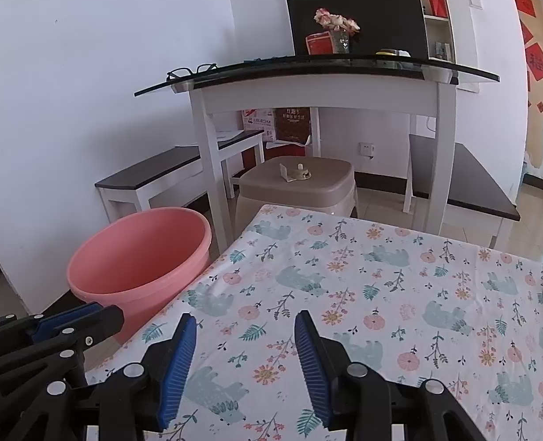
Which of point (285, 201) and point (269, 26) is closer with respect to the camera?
point (285, 201)

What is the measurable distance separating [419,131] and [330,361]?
160.7 centimetres

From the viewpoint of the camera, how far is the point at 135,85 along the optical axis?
3.393 feet

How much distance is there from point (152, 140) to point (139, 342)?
3.861 ft

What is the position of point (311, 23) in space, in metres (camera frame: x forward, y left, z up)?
(1.154, -0.238, 1.049)

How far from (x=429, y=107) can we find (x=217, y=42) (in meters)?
1.525

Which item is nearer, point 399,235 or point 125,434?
point 125,434

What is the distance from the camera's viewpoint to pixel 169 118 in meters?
1.269

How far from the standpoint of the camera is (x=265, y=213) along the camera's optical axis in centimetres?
45.1

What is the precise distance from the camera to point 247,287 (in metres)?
0.308

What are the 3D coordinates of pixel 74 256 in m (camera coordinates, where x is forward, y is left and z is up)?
(0.328, 0.294, -0.047)

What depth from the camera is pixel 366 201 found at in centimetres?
159.5

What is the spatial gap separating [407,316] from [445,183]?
0.374 meters

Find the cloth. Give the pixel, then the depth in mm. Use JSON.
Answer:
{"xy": [398, 311], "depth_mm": 256}

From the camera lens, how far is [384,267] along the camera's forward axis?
0.320m

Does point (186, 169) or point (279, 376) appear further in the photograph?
point (186, 169)

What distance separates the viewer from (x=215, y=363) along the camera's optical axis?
21.8 centimetres

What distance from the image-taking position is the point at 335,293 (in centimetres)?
29.0
